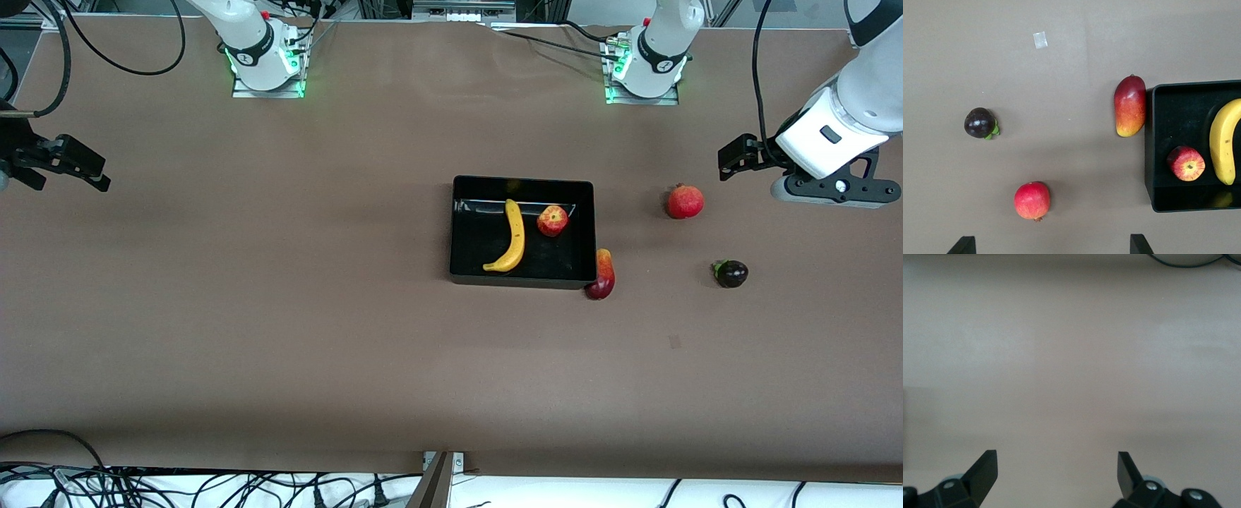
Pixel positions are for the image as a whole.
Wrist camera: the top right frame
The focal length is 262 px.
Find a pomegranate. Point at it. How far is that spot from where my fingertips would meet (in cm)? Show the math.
Where the fingertips would meet: pixel (1054, 240), depth ≈ 16.4 cm
Pomegranate: pixel (1033, 201), depth ≈ 53.7 cm
Forward = object depth − fingertip depth = 53.7 − 16.4 = 37.3 cm
Right of the fingertips ≈ -6.7 cm
Down from the fingertips ≈ 6.0 cm
Total distance = √(forward² + right² + down²) = √(37.3² + (-6.7)² + 6.0²) = 38.4 cm
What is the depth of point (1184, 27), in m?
0.515
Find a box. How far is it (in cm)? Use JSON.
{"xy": [1148, 154], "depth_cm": 52.1}
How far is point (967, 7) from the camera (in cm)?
51.7
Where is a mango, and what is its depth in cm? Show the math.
Pixel: (1129, 105)
Edges: (1130, 76), (1130, 136)
Size in pixels = 136 − 76 = 60 px
Real size ≈ 11.8 cm
Distance from the camera = focal length × real size / size in pixels = 262 × 11.8 / 60 = 51.5 cm
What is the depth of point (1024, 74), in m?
0.543
